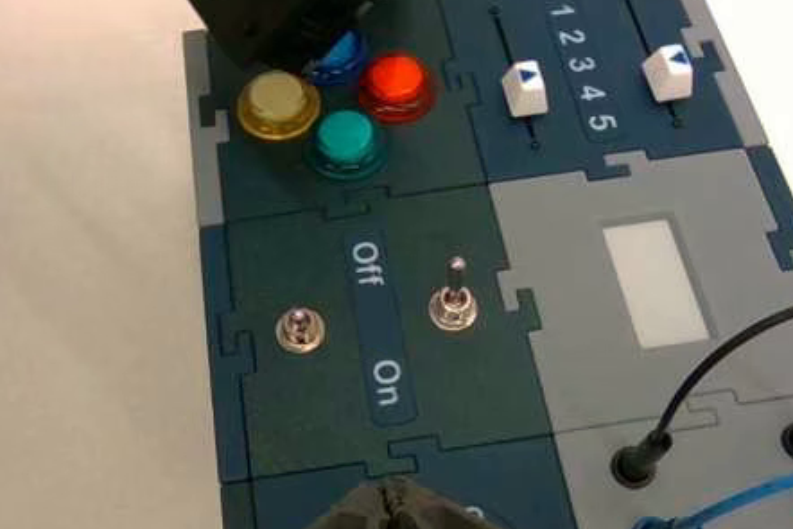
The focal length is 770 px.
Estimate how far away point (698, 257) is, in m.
0.273
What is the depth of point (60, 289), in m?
0.383
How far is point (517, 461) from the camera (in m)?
0.248
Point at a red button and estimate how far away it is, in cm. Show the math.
Position in the image: (393, 85)
Edge pixels: (361, 88), (433, 88)
Size in the image = 433 - 361 = 72 px
True size ≈ 2.9 cm
Depth = focal length * true size / size in the image = 770 * 2.9 / 72 = 31.0 cm
